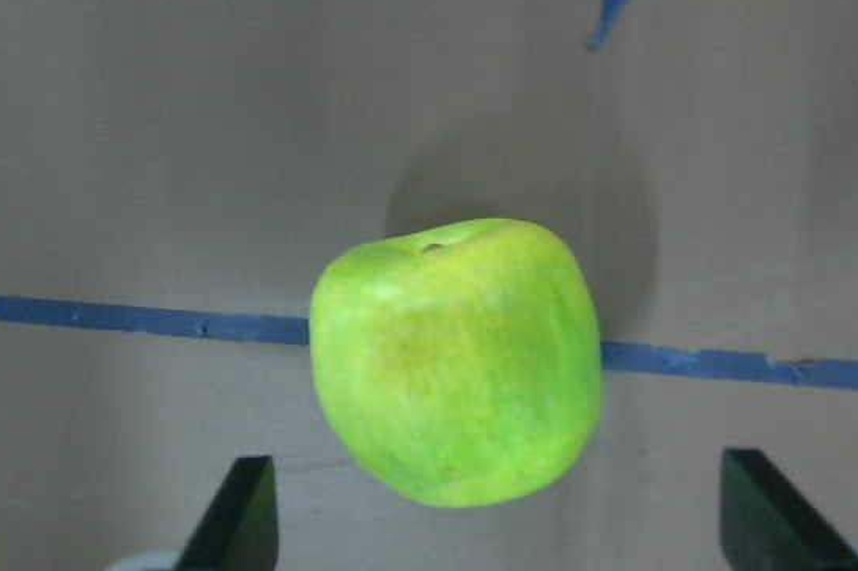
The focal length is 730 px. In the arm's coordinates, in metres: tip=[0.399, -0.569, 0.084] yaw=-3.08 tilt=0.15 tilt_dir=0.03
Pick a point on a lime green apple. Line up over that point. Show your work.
Lime green apple: at (454, 361)
Spot straight below the gripper: (501, 419)
Offset right in the image ~ -0.012 m
Offset up in the image ~ 0.016 m
Image right, in the arm's axes = (cos(yaw), sin(yaw)) = (cos(-3.08), sin(-3.08)) = (-0.998, -0.062)
Image up, in the arm's axes = (-sin(yaw), cos(yaw)) = (0.062, -0.998)
Move = offset right * image right + offset up * image up = -0.012 * (-0.998, -0.062) + 0.016 * (0.062, -0.998) = (0.013, -0.015) m
New position = tip + move = (0.399, -0.569) + (0.013, -0.015) = (0.412, -0.584) m
Length of the move = sqrt(0.013**2 + (-0.015)**2) = 0.01985 m
Already lined up (within 0.02 m)? 0.01985 < 0.02, so yes
